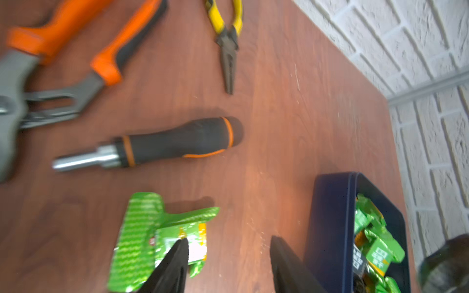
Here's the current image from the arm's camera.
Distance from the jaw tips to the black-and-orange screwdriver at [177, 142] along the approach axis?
6.8 cm
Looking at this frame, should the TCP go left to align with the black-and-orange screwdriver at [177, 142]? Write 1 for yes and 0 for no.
1
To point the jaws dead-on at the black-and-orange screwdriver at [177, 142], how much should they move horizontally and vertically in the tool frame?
4.6 cm left, 3.0 cm up
